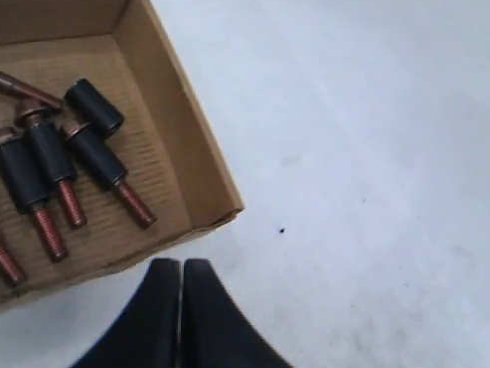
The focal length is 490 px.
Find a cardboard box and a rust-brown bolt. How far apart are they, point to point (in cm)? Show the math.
Cardboard box: at (49, 35), depth ~ 30.1 cm
Rust-brown bolt: at (33, 114), depth ~ 26.1 cm
Offset across the image ~ 5.2 cm
Depth offset = 30.1 - 26.1 = 4.0 cm
Straight-line distance = sqrt(offset across the image**2 + depth offset**2) = sqrt(5.2**2 + 4.0**2) = 6.6 cm
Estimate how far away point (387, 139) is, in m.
0.395
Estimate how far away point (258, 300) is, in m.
0.288
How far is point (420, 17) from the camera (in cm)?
49.3
